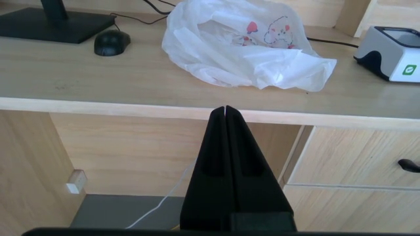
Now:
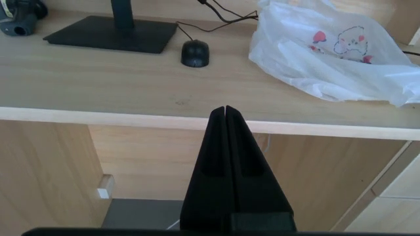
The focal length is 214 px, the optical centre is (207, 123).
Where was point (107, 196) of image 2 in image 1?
[77, 191]
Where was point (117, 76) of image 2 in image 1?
[17, 63]
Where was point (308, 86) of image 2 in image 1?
[197, 71]
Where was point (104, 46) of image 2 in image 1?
[24, 36]
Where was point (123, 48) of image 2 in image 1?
[42, 38]
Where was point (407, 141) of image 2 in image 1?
[301, 127]
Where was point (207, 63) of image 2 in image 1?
[121, 52]
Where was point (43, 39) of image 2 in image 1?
out of view
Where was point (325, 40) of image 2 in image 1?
[256, 30]
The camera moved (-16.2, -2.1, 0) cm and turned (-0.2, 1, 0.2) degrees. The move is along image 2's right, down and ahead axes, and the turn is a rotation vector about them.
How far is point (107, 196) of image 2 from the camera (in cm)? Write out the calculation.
Match in image 1: (77, 191)
Lens distortion: small
With the camera's turn undone = (77, 191) rotated by (0.2, -1, -0.2) degrees = (72, 191)
Parallax in x = 72 - 107 = -35 px
Pixels from centre = 72 - 207 = -135 px
Depth = (focal length × move right - pixels from centre × move ahead) / parallax = (214 × (-16.2) - (-135) × 0) / (-35) = (-3466.8 - 0) / (-35) = -3466.8 / (-35) = 99.1 cm
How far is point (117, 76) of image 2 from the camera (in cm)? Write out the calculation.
Match in image 1: (17, 63)
Lens distortion: small
With the camera's turn undone = (17, 63) rotated by (0.2, -1, -0.2) degrees = (10, 62)
Parallax in x = 10 - 117 = -107 px
Pixels from centre = 10 - 207 = -197 px
Depth = (focal length × move right - pixels from centre × move ahead) / parallax = (214 × (-16.2) - (-197) × 0) / (-107) = (-3466.8 - 0) / (-107) = -3466.8 / (-107) = 32.4 cm
